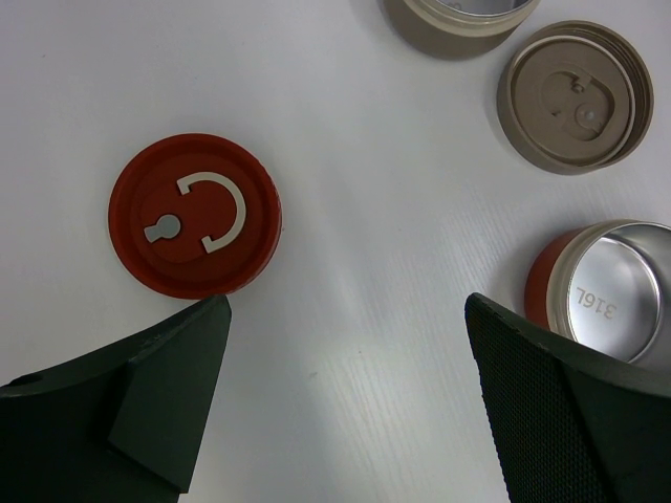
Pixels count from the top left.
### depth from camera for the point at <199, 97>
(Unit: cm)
29.9 cm or so.

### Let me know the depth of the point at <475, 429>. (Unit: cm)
Estimated at 29.7 cm.

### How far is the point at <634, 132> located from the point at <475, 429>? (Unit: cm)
Around 25.9 cm.

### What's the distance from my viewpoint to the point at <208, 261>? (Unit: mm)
The camera is 280 mm from the point at <208, 261>.

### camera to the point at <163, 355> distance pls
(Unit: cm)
9.8 cm or so.

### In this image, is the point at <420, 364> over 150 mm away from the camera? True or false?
True

